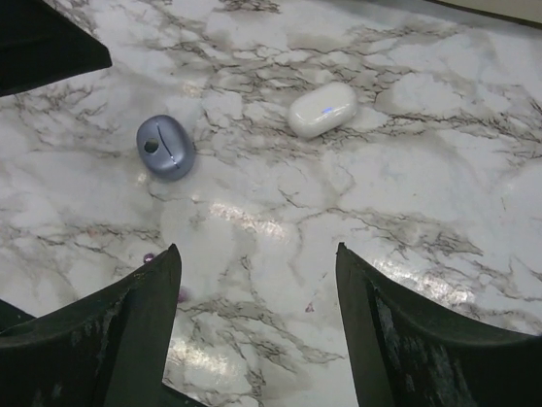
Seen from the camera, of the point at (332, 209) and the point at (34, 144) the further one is the point at (34, 144).
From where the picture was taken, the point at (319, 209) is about 34.7 centimeters away.
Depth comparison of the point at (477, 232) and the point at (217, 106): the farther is the point at (217, 106).
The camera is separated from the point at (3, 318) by 35.6 centimeters.
